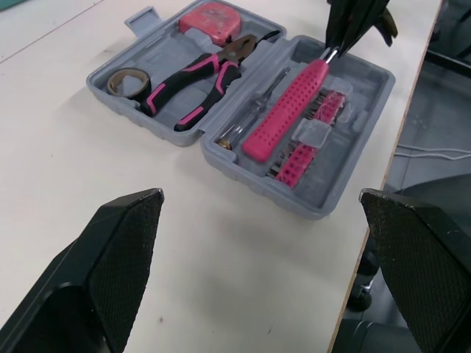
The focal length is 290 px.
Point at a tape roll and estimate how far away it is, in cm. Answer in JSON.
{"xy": [124, 79], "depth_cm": 28.4}
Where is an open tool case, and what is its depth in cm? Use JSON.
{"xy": [143, 16], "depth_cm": 30.7}
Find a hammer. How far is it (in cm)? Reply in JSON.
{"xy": [291, 104], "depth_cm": 26.0}
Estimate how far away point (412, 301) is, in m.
0.074
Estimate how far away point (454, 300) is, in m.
0.060
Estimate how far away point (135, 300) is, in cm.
7.6
